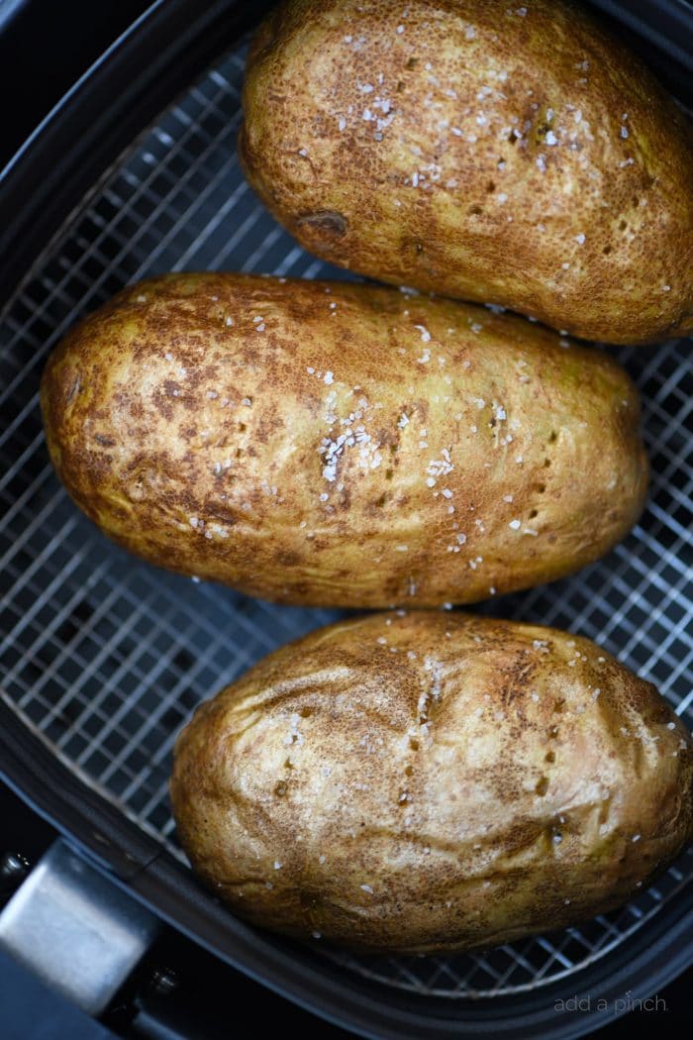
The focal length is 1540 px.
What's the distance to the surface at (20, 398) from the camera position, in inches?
14.2 inches

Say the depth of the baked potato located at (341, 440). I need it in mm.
319 millimetres

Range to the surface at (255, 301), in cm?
32.6 centimetres

